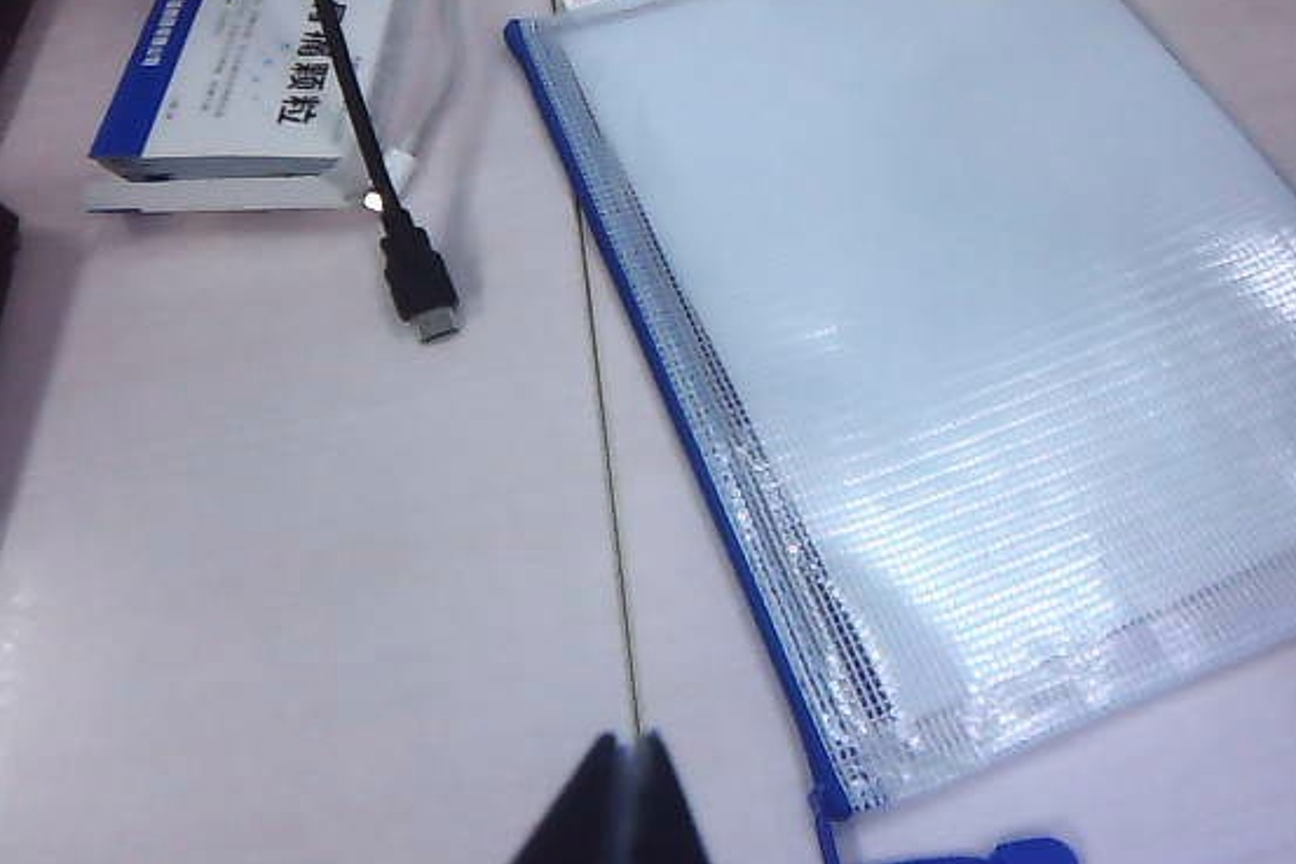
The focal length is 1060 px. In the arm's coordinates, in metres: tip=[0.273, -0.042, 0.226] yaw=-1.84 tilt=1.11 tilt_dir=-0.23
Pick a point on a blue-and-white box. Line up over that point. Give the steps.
Blue-and-white box: at (277, 8)
Going straight down, the gripper lands: below the image
Error right in the image ≈ -0.184 m
Error up in the image ≈ 0.322 m
Image right, in the arm's axes = (cos(yaw), sin(yaw)) = (cos(-1.84), sin(-1.84)) = (-0.266, -0.964)
Image up, in the arm's axes = (-sin(yaw), cos(yaw)) = (0.964, -0.266)
Move = error right · image right + error up · image up = -0.184 · (-0.266, -0.964) + 0.322 · (0.964, -0.266) = (0.359, 0.092) m
Target = tip + move = (0.273, -0.042) + (0.359, 0.092) = (0.632, 0.050) m
Length of the move = √(0.359² + 0.092²) = 0.371 m
Already lined up (within 0.02 m)? 0.371 ≥ 0.02, so no
